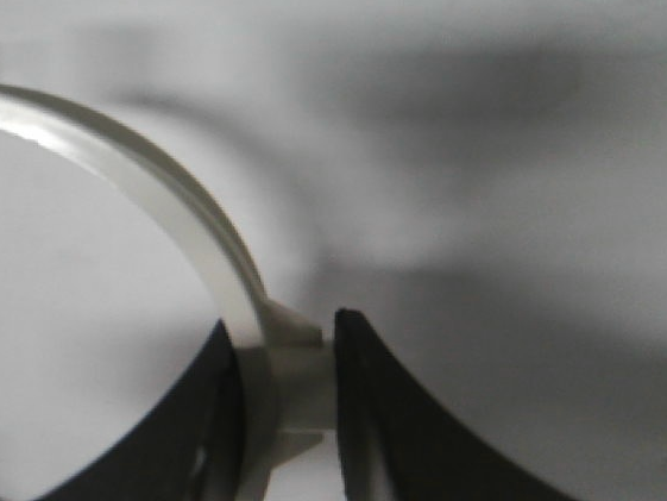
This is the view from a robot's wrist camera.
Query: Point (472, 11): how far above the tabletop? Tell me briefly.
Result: Relative to the tabletop, the height of point (472, 11) is 0.0 cm.
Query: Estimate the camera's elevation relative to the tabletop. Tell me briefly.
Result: The camera is 14.7 cm above the tabletop.
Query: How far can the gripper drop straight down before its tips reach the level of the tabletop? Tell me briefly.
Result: To bring its tips level with the tabletop, the hand must descend 3.6 cm.
